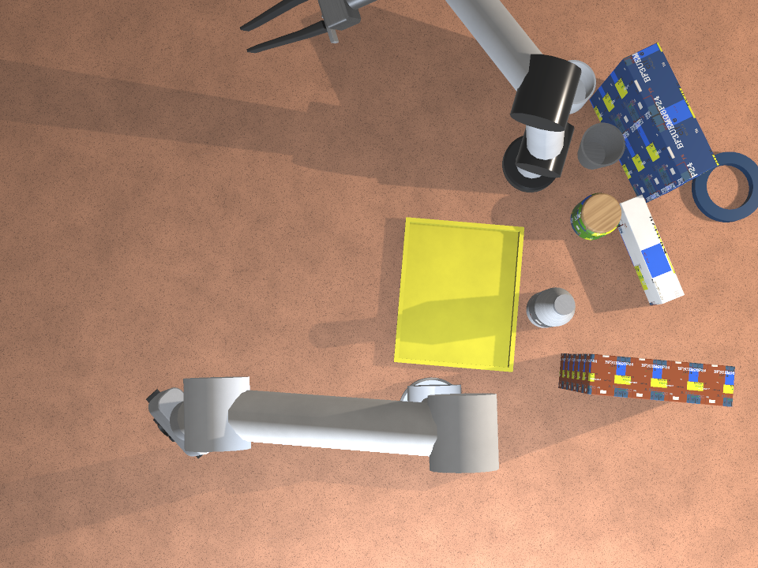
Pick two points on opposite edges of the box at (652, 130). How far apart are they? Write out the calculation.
Real size ≈ 19.8 cm
Edge pixels: (619, 63), (680, 185)
Size in pixels = sqrt((680 - 619)^2 + (185 - 63)^2) = 136 px
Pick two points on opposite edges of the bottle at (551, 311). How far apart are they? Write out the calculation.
Real size ≈ 5.8 cm
Edge pixels: (544, 290), (556, 325)
Size in pixels = sqrt((556 - 544)^2 + (325 - 290)^2) = 37 px
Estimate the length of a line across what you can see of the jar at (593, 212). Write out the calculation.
Real size ≈ 6.6 cm
Edge pixels: (586, 198), (606, 235)
Size in pixels = sqrt((606 - 586)^2 + (235 - 198)^2) = 42 px
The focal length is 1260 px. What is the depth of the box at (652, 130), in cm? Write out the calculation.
Distance = focal length * real size / size in pixels = 1260 * 19.8 / 136 = 183.4 cm
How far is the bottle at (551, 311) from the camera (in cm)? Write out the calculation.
Distance = focal length * real size / size in pixels = 1260 * 5.8 / 37 = 197.5 cm
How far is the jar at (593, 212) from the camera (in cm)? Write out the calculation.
Distance = focal length * real size / size in pixels = 1260 * 6.6 / 42 = 198.0 cm
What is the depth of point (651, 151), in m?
1.880
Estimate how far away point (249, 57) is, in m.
2.101
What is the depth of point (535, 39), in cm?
210.2
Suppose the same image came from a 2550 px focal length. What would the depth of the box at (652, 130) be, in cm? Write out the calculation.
Distance = focal length * real size / size in pixels = 2550 * 19.8 / 136 = 371.2 cm
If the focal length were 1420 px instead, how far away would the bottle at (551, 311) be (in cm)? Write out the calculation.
Distance = focal length * real size / size in pixels = 1420 * 5.8 / 37 = 222.6 cm
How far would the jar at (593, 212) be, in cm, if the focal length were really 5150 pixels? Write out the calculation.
Distance = focal length * real size / size in pixels = 5150 * 6.6 / 42 = 809.3 cm
